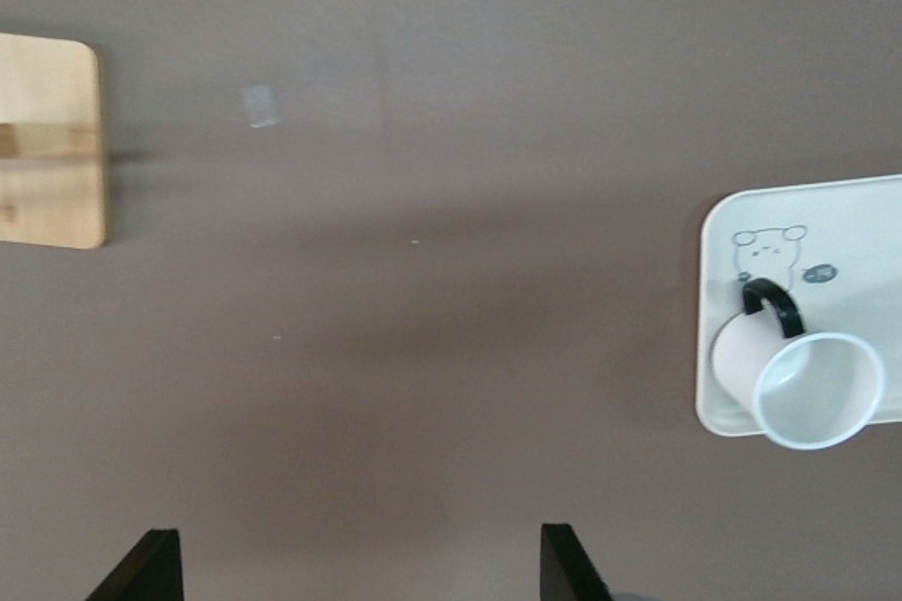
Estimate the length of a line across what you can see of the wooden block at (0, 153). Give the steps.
Real size ≈ 16.0 cm
Edge pixels: (0, 33), (0, 239)
Size in pixels = 239 - 33 = 206 px
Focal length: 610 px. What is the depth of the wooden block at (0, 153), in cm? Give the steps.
Depth = focal length · real size / size in pixels = 610 · 16.0 / 206 = 47.4 cm
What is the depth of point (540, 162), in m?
0.482
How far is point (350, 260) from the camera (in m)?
0.509
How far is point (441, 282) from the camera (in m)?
0.512
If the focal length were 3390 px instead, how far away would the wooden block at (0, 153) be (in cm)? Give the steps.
Depth = focal length · real size / size in pixels = 3390 · 16.0 / 206 = 263.3 cm
